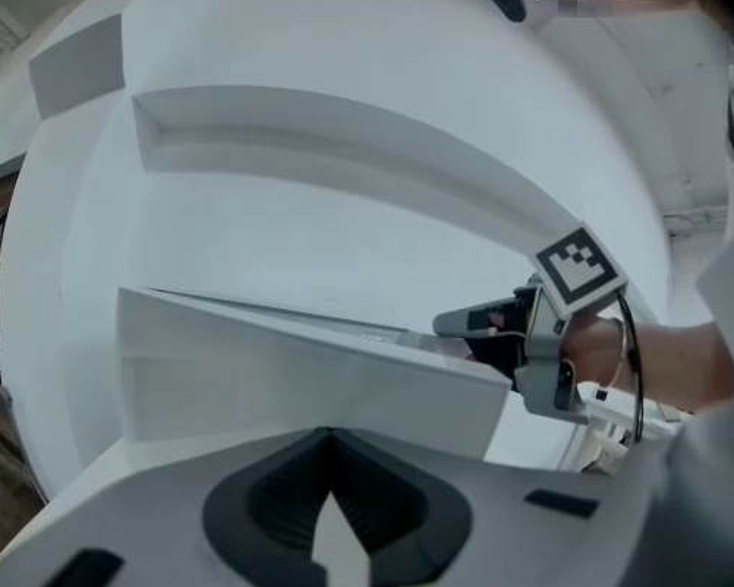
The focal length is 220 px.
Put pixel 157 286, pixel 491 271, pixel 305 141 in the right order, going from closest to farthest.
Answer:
pixel 157 286 < pixel 305 141 < pixel 491 271

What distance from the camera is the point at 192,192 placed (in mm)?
447

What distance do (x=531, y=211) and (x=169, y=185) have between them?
3.806ft

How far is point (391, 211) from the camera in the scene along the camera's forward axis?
0.61 metres

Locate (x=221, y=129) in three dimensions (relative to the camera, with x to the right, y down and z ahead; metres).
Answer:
(-0.378, -0.471, 0.467)

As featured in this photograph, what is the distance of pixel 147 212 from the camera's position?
405 millimetres

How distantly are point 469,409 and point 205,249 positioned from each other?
1.960ft

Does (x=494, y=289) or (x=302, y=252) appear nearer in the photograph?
(x=302, y=252)

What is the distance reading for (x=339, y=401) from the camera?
0.335ft

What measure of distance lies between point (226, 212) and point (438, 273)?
0.60 m

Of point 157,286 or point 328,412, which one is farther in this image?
point 157,286

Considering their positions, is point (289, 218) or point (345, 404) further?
point (289, 218)

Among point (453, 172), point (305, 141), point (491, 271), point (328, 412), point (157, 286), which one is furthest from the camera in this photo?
point (491, 271)

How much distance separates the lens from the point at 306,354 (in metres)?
0.11

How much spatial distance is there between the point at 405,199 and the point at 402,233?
0.334 ft

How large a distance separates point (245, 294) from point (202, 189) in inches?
12.01

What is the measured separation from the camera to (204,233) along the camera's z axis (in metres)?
0.46

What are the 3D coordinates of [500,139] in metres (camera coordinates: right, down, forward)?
(0.377, -0.431, 0.525)

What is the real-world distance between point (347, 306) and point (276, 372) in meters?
0.46

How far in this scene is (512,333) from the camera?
0.633 ft

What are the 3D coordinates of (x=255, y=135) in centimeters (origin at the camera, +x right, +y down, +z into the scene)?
(-28.5, -44.2, 49.6)

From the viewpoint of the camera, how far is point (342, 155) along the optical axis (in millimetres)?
567

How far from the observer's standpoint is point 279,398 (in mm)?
104
